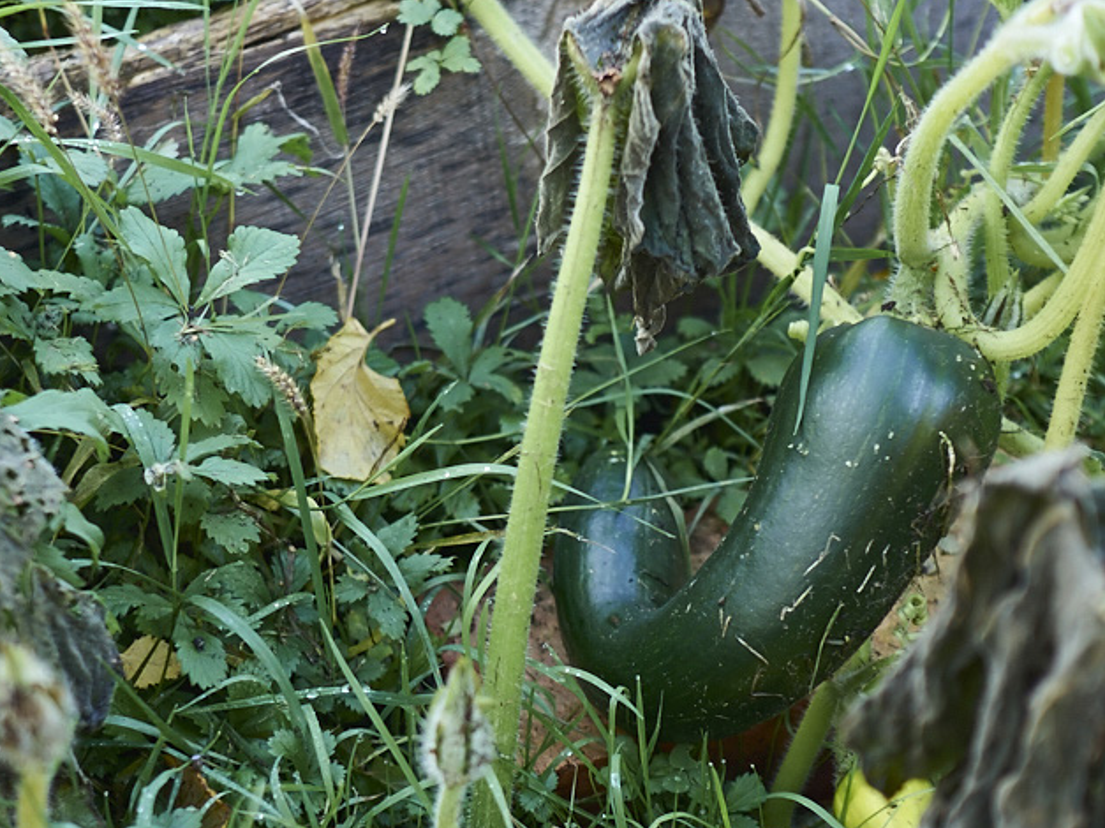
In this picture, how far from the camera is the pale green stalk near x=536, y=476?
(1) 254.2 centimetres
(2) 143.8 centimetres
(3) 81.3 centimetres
3
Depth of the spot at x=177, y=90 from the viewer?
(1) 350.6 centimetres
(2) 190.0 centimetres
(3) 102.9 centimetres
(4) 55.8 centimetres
3
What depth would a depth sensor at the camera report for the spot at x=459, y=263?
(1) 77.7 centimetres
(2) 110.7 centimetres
2
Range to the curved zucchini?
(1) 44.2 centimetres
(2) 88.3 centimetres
2
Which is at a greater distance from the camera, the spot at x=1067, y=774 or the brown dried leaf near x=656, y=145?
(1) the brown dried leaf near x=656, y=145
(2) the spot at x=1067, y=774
1
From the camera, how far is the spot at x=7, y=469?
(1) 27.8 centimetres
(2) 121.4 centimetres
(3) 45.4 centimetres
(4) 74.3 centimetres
4
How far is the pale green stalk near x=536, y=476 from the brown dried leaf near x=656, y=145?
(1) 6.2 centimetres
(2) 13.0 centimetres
2
